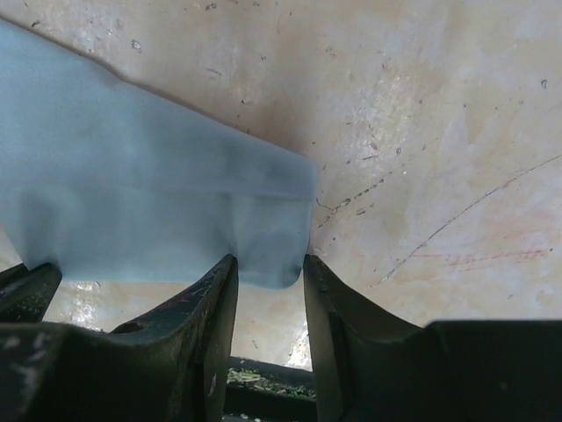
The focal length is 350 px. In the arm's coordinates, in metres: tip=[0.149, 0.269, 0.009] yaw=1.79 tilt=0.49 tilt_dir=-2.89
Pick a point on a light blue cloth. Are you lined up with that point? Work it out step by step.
Light blue cloth: pixel (126, 185)
Spot straight below the gripper: (272, 260)
Gap right in the image ≈ -0.057 m
Gap up in the image ≈ 0.034 m
Image right, in the arm's axes = (cos(yaw), sin(yaw)) = (cos(1.79), sin(1.79)) = (-0.217, 0.976)
Image up, in the arm's axes = (-sin(yaw), cos(yaw)) = (-0.976, -0.217)
Move = gap right × image right + gap up × image up = -0.057 × (-0.217, 0.976) + 0.034 × (-0.976, -0.217) = (-0.021, -0.063) m
Goal = tip + move = (0.149, 0.269) + (-0.021, -0.063) = (0.128, 0.206) m
Length of the move = √((-0.021)² + (-0.063)²) = 0.066 m
Lined up (within 0.02 m)? 0.066 ≥ 0.02, so no
